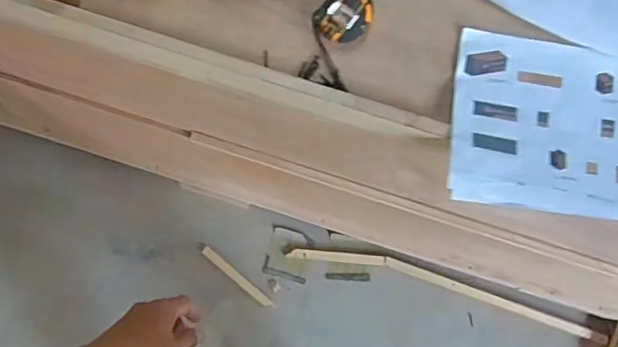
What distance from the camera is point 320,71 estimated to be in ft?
2.177

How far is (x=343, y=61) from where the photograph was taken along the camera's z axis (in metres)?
0.661

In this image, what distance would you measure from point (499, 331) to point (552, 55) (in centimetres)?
93.4

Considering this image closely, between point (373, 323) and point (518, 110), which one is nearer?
point (518, 110)

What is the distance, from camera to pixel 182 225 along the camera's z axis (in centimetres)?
138.5

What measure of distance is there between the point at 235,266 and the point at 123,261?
0.282 meters

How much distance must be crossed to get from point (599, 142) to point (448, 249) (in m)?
0.720

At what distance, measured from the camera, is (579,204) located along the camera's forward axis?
24.47 inches

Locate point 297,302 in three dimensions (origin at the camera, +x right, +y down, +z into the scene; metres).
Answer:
(-0.029, 0.326, 1.375)

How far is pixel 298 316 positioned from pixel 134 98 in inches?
26.09

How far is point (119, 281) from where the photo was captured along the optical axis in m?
1.355

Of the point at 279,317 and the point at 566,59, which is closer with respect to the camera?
the point at 566,59

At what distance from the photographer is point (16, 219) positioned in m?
1.403

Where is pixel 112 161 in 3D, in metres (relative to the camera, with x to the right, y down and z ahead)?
(-0.509, -0.030, 1.409)

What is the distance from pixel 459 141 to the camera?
0.627m

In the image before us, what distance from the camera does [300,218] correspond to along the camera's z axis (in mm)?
1410

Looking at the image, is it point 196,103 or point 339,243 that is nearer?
point 196,103

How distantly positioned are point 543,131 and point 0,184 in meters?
1.334

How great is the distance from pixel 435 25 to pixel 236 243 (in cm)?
88.0

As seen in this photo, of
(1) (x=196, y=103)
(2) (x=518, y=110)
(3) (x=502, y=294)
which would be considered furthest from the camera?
(3) (x=502, y=294)

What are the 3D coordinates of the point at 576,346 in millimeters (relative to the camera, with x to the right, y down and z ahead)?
(673, 436, 1368)

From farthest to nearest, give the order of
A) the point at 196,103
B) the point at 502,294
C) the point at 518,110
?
the point at 502,294 → the point at 196,103 → the point at 518,110

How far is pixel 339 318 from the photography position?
1367 millimetres
